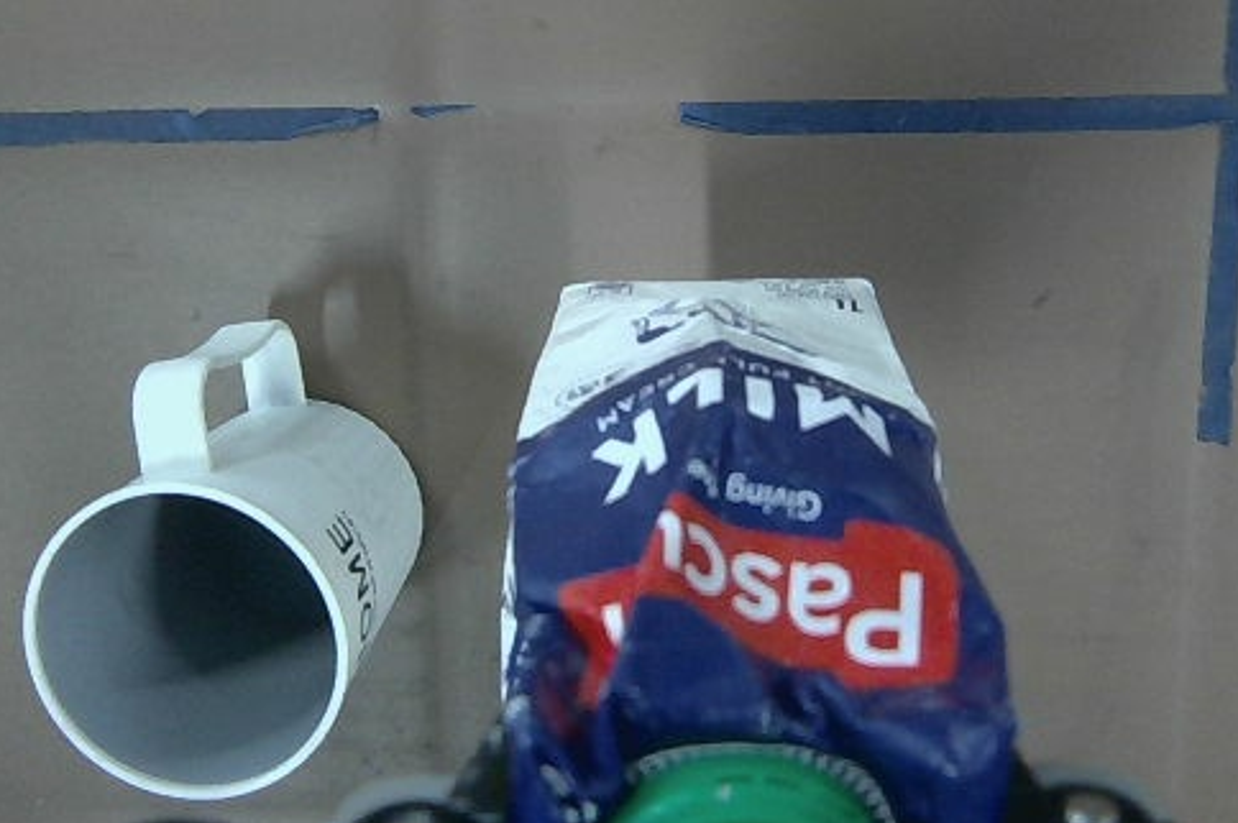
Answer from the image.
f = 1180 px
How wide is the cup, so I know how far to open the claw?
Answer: 0.076 metres.
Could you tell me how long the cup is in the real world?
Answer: 0.114 metres.
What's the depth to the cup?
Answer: 0.367 metres.
